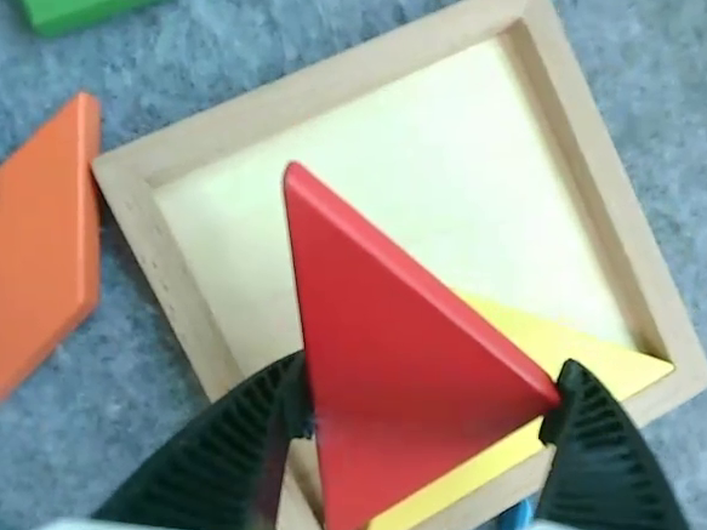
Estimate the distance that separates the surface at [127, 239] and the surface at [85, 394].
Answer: 39 millimetres
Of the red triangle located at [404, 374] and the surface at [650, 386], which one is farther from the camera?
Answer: the surface at [650, 386]
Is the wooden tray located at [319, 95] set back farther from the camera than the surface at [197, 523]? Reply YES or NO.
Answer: YES
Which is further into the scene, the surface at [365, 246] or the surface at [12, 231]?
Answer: the surface at [12, 231]
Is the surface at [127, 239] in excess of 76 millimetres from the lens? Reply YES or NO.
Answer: YES
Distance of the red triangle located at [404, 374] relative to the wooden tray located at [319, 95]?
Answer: 71 millimetres
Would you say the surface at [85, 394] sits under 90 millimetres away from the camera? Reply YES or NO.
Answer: NO
